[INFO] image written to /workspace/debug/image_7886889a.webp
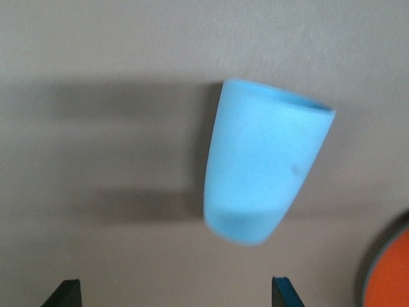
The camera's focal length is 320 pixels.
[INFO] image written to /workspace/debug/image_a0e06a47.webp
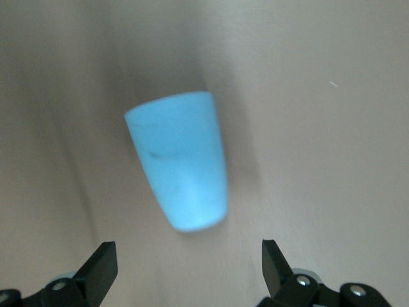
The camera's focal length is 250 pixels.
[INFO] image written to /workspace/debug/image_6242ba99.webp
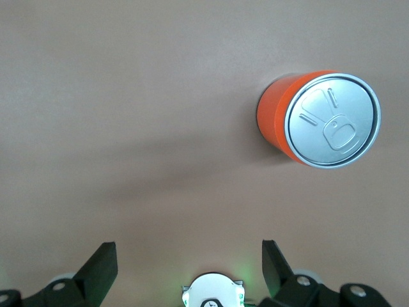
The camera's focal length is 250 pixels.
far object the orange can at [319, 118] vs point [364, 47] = point [364, 47]
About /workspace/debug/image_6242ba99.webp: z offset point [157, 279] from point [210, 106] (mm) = 124
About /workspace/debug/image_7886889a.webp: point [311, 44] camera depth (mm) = 241
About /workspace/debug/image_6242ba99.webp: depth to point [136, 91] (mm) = 606
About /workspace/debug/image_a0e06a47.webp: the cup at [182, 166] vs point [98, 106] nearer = cup at [182, 166]
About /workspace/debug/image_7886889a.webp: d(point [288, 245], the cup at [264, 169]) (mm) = 106
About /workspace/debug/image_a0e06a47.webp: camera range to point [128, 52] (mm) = 242
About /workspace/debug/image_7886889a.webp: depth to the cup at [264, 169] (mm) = 206
